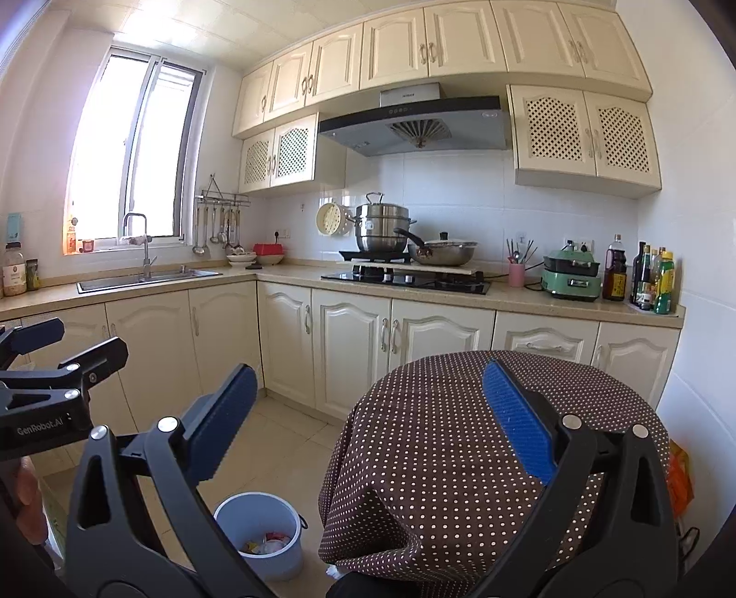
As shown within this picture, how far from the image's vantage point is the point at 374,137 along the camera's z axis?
136.6 centimetres

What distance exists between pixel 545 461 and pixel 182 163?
220.1 cm

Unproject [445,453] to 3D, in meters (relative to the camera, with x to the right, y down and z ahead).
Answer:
(0.098, 0.218, 0.308)

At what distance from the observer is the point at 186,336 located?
1104 millimetres

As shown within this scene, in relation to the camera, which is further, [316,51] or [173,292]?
[316,51]

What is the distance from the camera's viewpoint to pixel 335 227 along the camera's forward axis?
1.817 meters

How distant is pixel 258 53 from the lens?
1.447 metres

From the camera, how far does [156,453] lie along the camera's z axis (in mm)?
51

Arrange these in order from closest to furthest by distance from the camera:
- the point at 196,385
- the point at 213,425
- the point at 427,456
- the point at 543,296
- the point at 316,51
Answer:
the point at 213,425, the point at 427,456, the point at 543,296, the point at 196,385, the point at 316,51

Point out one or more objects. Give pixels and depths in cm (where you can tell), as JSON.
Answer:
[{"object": "orange bag", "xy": [681, 474]}, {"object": "tabletop", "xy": [437, 414], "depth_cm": 40.2}, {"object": "bin", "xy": [288, 566]}]

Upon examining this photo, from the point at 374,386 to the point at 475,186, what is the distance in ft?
4.253

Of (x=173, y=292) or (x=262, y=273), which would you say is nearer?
(x=173, y=292)

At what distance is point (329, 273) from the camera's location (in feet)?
5.124

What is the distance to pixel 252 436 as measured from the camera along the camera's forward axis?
120.1cm

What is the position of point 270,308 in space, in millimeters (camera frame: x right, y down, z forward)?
(-533, 135, 1458)

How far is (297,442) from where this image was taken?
1.211 meters

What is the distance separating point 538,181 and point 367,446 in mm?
1366

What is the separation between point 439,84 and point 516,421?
4.718 feet
